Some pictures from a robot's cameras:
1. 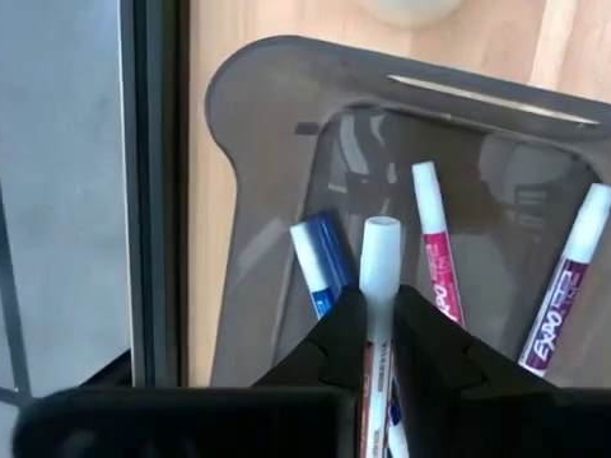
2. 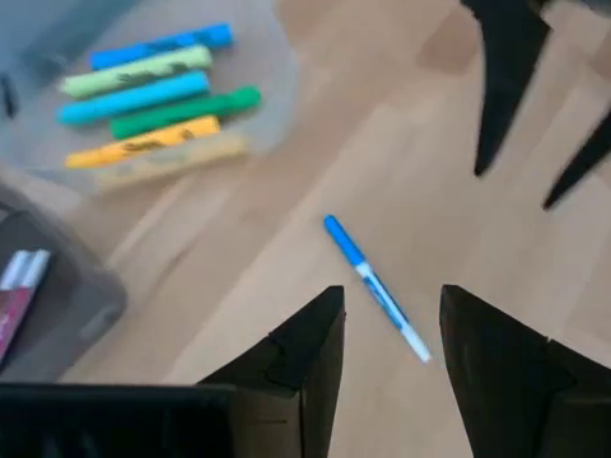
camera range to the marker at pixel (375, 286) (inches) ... 12.7
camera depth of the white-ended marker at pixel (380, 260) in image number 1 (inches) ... 3.8
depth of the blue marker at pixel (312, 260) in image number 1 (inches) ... 7.2
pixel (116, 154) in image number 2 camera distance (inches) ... 13.4
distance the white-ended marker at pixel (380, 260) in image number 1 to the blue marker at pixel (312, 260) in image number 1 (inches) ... 3.5
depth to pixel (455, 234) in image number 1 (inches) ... 6.8
